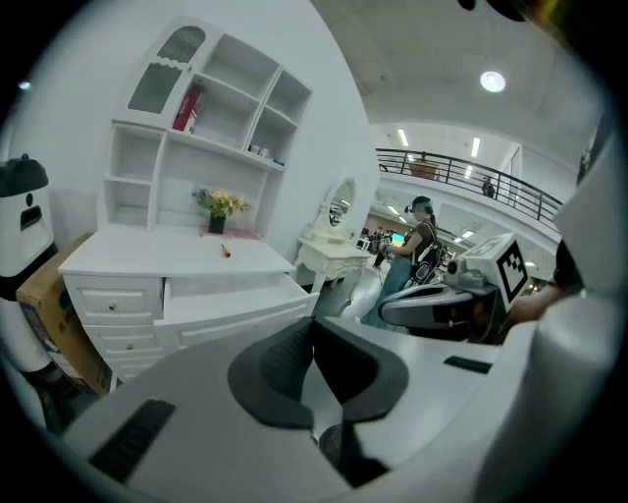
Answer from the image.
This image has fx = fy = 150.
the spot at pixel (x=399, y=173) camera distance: 382 cm
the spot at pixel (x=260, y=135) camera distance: 88 cm
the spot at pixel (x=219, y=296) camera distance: 56 cm
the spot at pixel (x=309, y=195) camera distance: 145 cm
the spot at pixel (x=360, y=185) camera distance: 200 cm
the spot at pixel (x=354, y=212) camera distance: 214 cm
